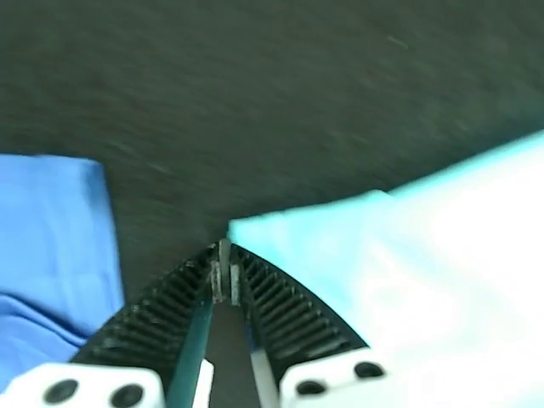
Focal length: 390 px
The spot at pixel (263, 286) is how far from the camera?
around 10.9 cm

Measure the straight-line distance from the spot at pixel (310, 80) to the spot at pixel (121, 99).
around 6.3 cm

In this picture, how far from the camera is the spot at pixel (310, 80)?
around 12.7 cm

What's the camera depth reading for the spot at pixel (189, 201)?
around 14.3 cm

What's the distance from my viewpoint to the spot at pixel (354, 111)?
around 13.0 cm

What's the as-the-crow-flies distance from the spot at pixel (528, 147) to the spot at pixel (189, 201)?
around 12.0 cm

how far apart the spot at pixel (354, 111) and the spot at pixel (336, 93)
around 0.9 cm

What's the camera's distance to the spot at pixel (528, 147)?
around 13.2 cm

